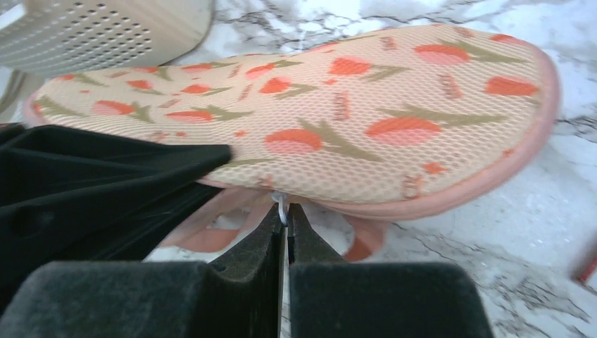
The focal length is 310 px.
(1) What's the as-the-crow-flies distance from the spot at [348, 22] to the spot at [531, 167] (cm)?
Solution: Looks like 18.0 centimetres.
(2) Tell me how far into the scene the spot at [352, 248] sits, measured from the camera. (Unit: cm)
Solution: Its depth is about 24.6 centimetres.
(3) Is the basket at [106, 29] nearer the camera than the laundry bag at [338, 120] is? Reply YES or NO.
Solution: NO
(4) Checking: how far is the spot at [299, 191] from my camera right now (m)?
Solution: Its depth is about 0.130 metres.
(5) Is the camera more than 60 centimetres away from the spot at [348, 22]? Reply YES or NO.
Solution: NO
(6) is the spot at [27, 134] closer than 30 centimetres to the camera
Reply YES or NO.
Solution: YES
